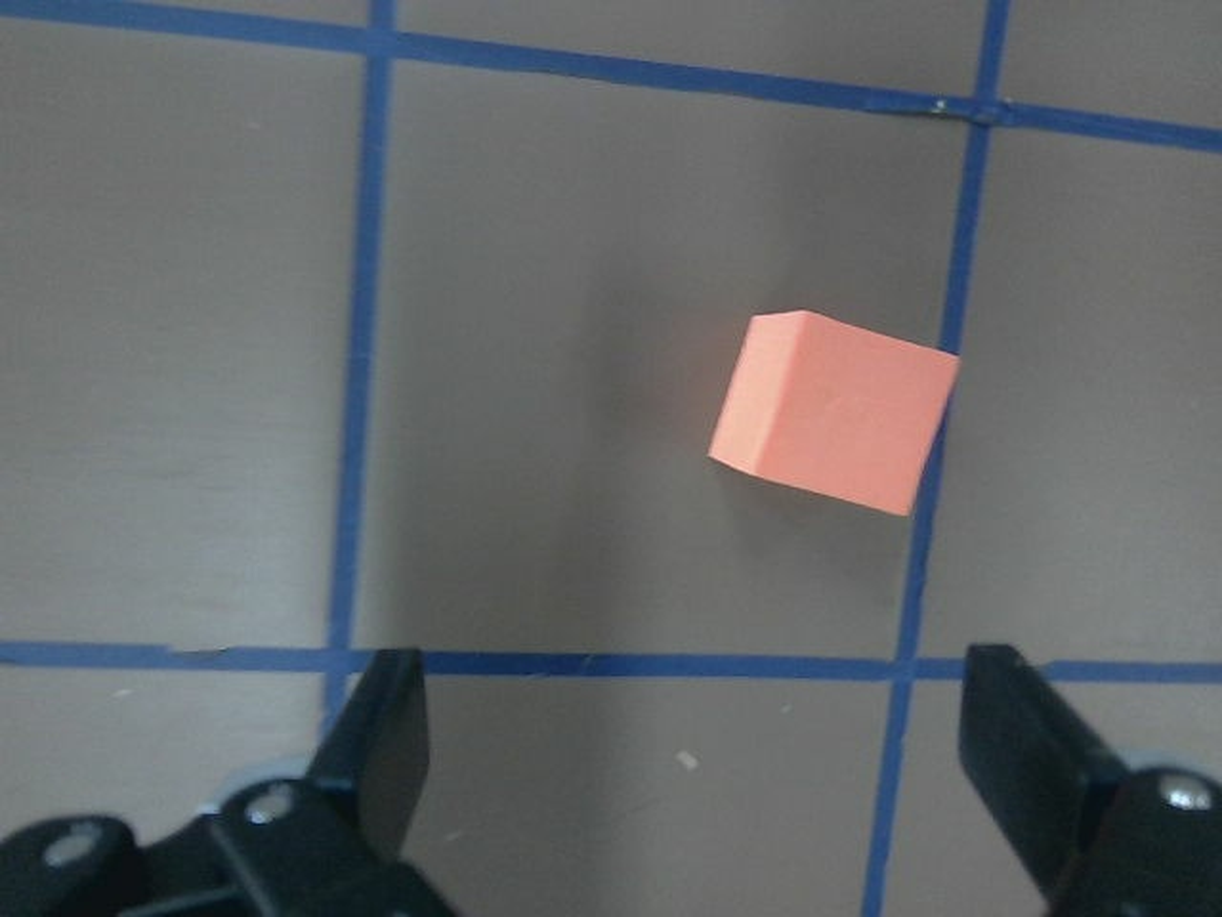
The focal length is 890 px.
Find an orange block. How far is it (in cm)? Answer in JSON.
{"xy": [833, 409], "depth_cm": 31.2}
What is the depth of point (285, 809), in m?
0.100
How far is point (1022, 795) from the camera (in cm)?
12.2
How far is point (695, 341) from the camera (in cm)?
36.4
